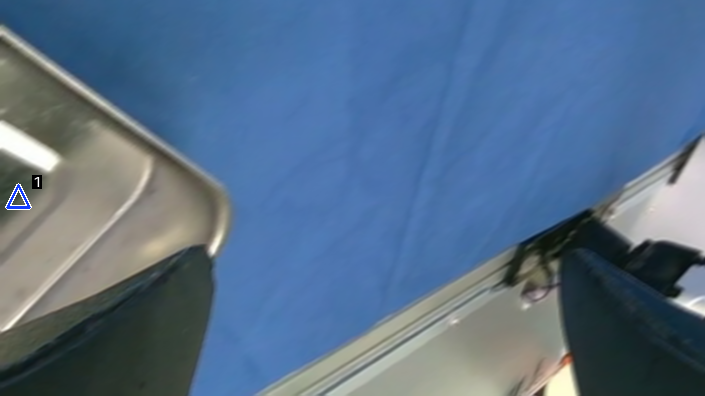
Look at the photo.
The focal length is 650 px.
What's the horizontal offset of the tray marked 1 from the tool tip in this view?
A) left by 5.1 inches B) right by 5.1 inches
A
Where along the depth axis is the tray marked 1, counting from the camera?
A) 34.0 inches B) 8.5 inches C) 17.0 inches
B
